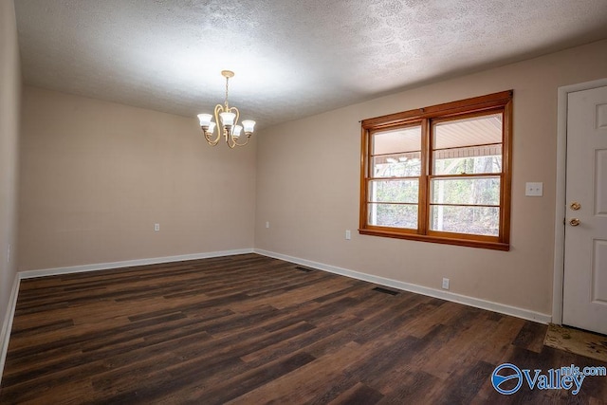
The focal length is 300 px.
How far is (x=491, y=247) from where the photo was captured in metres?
3.17

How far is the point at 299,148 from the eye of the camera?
5.38 meters

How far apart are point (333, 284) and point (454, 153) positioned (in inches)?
87.6

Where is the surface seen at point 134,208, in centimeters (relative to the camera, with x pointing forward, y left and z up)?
(484, 269, -9)

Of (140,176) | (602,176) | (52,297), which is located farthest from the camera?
(140,176)

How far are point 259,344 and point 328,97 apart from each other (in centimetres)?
323

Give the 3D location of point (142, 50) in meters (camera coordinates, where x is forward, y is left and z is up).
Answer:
(2.92, 1.55, 1.46)

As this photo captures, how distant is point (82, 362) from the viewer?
6.59 feet

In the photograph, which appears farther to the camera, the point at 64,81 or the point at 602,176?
the point at 64,81

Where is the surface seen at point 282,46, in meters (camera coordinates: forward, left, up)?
(2.83, 0.20, 1.45)

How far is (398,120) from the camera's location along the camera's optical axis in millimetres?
3986

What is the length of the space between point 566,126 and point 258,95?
3.41 meters

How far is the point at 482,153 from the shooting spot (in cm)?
336

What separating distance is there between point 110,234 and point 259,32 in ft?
12.5

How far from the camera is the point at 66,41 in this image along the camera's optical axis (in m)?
2.80

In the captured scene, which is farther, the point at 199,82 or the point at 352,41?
the point at 199,82

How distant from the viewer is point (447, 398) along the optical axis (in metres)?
1.74

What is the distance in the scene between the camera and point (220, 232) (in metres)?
5.83

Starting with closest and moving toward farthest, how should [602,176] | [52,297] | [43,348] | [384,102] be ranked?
[43,348], [602,176], [52,297], [384,102]

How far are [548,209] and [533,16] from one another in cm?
166

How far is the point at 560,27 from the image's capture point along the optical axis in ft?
7.91

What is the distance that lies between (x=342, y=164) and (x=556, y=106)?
2539mm

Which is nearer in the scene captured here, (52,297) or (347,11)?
(347,11)
